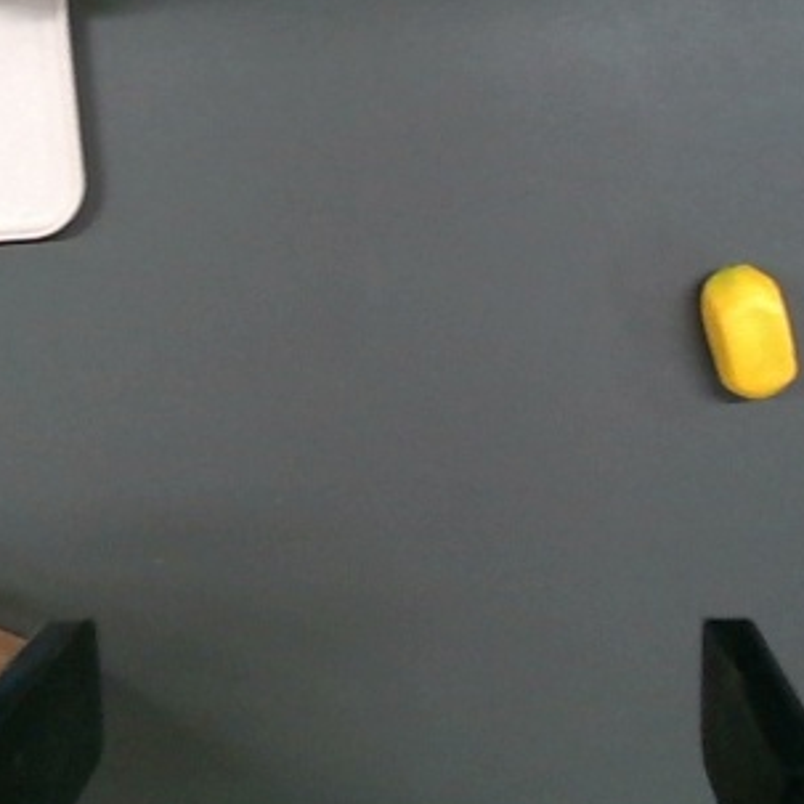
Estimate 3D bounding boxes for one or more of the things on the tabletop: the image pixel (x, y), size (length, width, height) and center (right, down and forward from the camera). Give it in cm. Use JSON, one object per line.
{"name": "yellow object", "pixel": [744, 311], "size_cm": [7.7, 4.6, 4.5], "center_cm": [20.5, -4.2, 60.4]}

